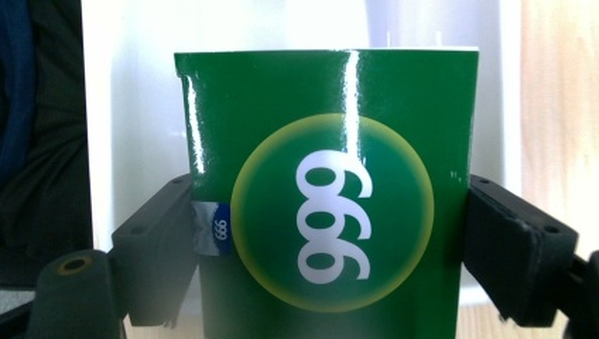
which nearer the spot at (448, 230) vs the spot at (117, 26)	The spot at (448, 230)
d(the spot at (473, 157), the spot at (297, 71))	25 centimeters
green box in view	Yes
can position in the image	Not in frame
